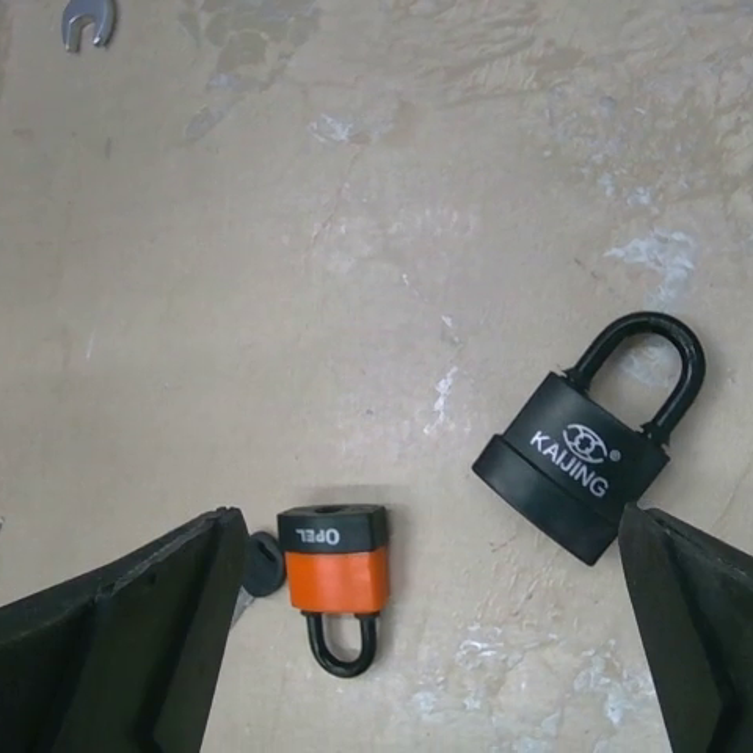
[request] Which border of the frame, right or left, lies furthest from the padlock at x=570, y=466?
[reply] left
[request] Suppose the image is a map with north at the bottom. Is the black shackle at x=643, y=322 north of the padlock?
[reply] no
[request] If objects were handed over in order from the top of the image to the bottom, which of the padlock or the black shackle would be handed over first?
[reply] the black shackle
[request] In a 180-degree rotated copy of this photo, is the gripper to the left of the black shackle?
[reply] no
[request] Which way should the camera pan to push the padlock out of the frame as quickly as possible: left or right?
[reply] left
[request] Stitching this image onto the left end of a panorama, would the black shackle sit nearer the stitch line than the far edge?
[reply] yes
